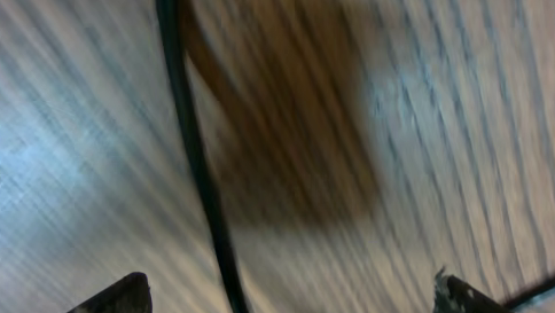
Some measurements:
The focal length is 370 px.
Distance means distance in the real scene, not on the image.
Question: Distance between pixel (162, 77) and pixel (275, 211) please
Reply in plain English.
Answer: The distance separating pixel (162, 77) and pixel (275, 211) is roughly 0.052 m.

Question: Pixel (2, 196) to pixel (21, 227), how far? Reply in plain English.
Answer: Pixel (2, 196) and pixel (21, 227) sit about 0.011 m from each other.

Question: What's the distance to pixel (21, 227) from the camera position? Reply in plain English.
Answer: Pixel (21, 227) sits 0.117 m from the camera.

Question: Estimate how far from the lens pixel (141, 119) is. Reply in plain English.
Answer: The range from the camera to pixel (141, 119) is 0.104 m.

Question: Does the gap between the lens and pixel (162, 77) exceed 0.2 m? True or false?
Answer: False.

